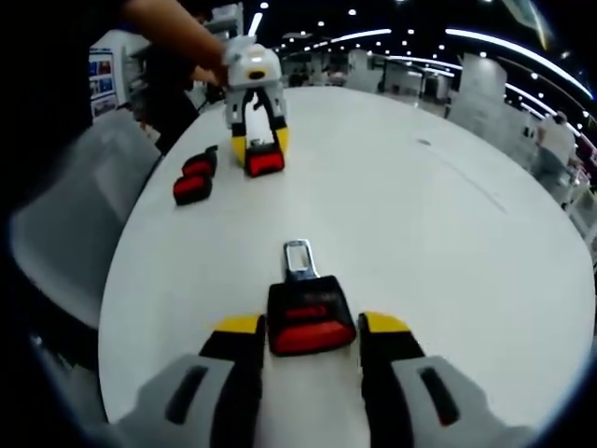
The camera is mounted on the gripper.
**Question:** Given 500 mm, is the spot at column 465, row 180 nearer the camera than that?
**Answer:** yes

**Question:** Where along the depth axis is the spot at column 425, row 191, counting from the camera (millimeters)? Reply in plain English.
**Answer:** The photo places the spot at column 425, row 191 at a depth of 233 mm.

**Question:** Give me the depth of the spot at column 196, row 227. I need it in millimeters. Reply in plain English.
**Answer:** The spot at column 196, row 227 is at a depth of 193 mm.

